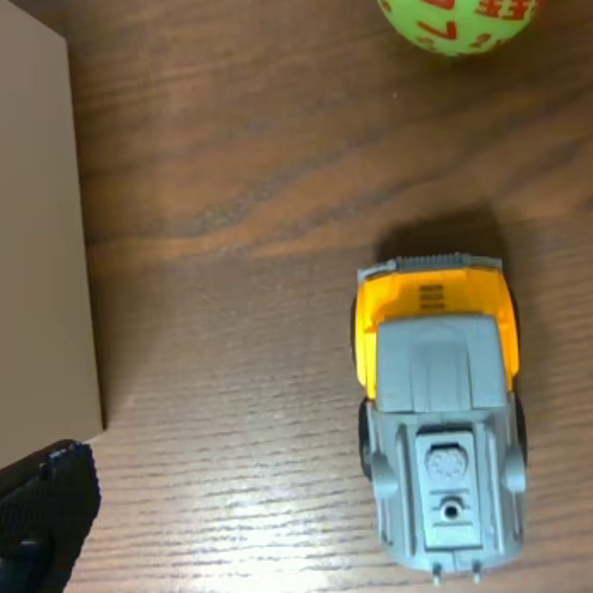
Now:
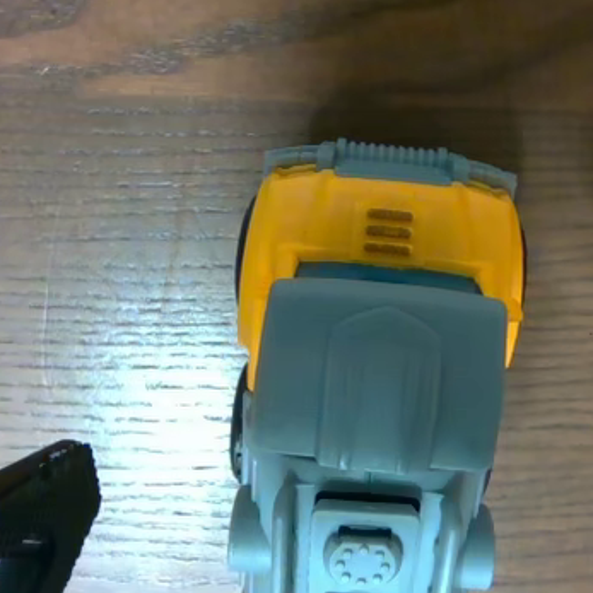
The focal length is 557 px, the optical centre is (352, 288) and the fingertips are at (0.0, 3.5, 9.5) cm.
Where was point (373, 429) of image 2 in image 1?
[439, 390]
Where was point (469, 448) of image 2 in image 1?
[491, 394]
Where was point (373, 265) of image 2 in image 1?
[426, 314]
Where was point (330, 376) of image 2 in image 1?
[413, 366]
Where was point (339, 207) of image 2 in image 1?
[403, 288]
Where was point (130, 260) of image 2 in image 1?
[279, 353]
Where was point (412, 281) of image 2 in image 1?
[448, 316]
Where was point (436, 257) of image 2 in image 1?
[459, 305]
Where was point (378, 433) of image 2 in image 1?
[442, 392]
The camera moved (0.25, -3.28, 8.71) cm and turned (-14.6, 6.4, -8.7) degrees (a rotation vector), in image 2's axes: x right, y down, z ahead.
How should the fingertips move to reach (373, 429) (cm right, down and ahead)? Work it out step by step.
In image 1: (439, 390)
Lens distortion: small
With the camera's turn undone = (439, 390) rotated by (14.6, -6.4, 8.7) degrees = (370, 254)
Parallax in y = 254 − 429 = -175 px
Pixels from centre = 254 − 288 = -34 px
Depth = (focal length × move down − pixels from centre × move ahead) ÷ parallax = (557 × (-3.28) − (-34) × 8.71) ÷ (-175) = (-1826.96 − (-296.14)) ÷ (-175) = -1530.82 ÷ (-175) = 8.7 cm
Right of the camera = (x − centre x) × depth ÷ focal length = (373 − 352) × 8.7 ÷ 557 = 0.3 cm
Down from the camera = (y − centre y) × depth ÷ focal length = (429 − 288) × 8.7 ÷ 557 = 2.2 cm
Offset = (right, down, depth) − fingertips = (0.3, 2.2, 8.7) − (0.0, 3.5, 9.5) = (0.3, -1.3, -0.8) cm
Between the fingers? maybe
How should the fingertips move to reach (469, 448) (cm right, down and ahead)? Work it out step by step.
In image 1: (491, 394)
Lens distortion: small
With the camera's turn undone = (491, 394) rotated by (14.6, -6.4, 8.7) degrees = (418, 265)
Parallax in y = 265 − 448 = -183 px
Pixels from centre = 265 − 288 = -23 px
Depth = (focal length × move down − pixels from centre × move ahead) ÷ parallax = (557 × (-3.28) − (-23) × 8.71) ÷ (-183) = (-1826.96 − (-200.33)) ÷ (-183) = -1626.63 ÷ (-183) = 8.9 cm
Right of the camera = (x − centre x) × depth ÷ focal length = (469 − 352) × 8.9 ÷ 557 = 1.9 cm
Down from the camera = (y − centre y) × depth ÷ focal length = (448 − 288) × 8.9 ÷ 557 = 2.6 cm
Offset = (right, down, depth) − fingertips = (1.9, 2.6, 8.9) − (0.0, 3.5, 9.5) = (1.9, -0.9, -0.6) cm
Between the fingers? maybe
